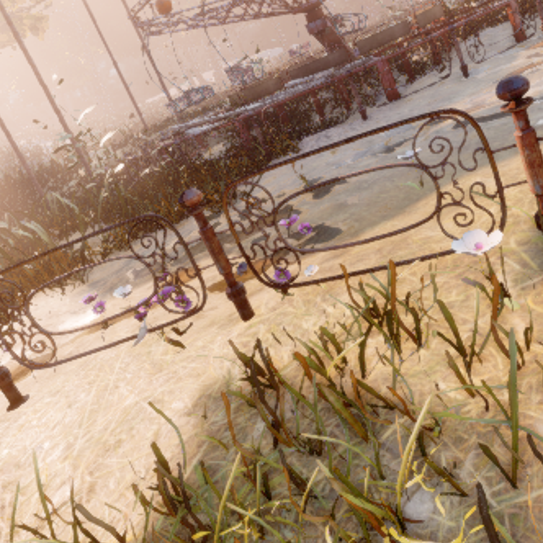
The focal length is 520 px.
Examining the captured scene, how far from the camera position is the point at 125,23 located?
213 ft

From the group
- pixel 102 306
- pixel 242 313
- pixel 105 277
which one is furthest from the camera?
pixel 105 277

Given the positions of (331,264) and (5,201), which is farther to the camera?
(5,201)

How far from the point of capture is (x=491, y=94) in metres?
7.17

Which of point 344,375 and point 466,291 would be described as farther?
point 466,291

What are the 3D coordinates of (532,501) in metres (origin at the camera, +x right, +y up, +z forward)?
(0.86, -0.74, 1.78)

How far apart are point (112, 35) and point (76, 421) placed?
70.1 metres

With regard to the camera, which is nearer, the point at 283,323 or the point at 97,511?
the point at 97,511

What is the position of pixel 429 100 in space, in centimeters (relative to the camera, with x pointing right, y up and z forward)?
(272, 296, 873)

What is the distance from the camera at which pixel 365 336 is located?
2484mm

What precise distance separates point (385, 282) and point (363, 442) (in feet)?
4.24

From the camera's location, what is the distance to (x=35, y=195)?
19.7 m

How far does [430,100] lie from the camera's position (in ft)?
28.4

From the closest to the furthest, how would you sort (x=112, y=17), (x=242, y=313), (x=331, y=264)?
1. (x=242, y=313)
2. (x=331, y=264)
3. (x=112, y=17)

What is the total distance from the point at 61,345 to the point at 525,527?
441 centimetres

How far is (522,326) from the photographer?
2.45m

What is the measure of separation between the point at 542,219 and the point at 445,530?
147cm

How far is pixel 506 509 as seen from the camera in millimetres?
1799

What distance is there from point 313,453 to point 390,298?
816 millimetres

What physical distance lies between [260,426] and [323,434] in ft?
1.22

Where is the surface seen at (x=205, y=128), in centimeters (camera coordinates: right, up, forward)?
(-142, 311, 1103)

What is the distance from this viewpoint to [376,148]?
712cm

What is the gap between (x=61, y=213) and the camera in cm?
1437
